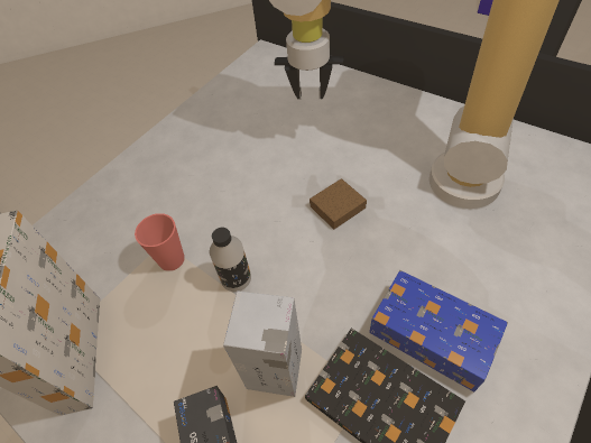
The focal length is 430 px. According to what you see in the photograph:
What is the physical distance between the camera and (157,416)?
2.161 ft

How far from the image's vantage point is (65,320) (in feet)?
2.11

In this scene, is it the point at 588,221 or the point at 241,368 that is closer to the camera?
the point at 241,368

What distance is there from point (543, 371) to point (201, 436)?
508 millimetres

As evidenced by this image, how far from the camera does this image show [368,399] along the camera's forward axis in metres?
0.64

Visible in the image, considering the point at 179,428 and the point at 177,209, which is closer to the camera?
the point at 179,428

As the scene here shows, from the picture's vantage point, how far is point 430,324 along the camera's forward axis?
661 mm

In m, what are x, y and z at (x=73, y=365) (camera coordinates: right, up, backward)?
(-0.334, -0.216, -0.639)

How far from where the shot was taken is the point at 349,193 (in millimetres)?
863

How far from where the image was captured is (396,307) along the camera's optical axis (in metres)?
0.68

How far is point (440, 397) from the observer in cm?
63.2

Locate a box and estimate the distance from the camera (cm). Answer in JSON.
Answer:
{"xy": [24, 317], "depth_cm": 53.7}

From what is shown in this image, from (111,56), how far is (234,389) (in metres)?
2.48

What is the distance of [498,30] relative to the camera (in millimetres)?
607

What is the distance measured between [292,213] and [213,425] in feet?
1.40

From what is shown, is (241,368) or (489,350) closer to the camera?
(241,368)

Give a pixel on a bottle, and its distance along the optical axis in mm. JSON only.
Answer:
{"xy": [230, 260], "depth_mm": 698}

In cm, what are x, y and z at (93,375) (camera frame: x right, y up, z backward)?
(-33.1, -25.2, -69.8)

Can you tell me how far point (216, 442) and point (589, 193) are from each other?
808 mm
